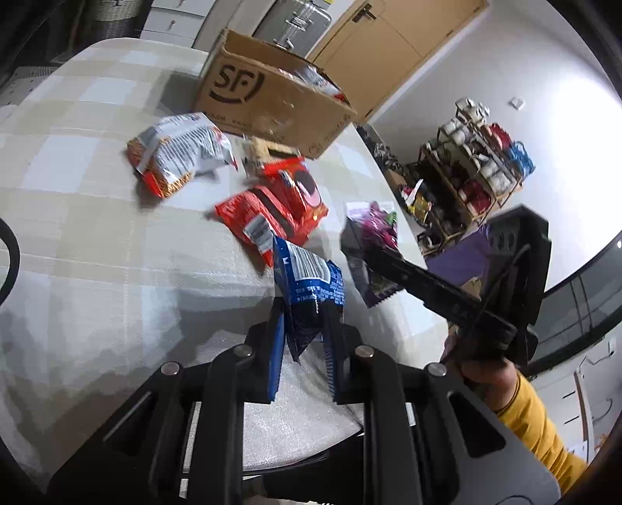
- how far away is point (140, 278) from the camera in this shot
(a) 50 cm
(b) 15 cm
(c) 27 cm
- b
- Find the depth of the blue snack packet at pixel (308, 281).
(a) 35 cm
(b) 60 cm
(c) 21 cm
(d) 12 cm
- d
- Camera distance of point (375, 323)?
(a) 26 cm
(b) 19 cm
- a
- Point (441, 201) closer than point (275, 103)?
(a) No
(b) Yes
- a
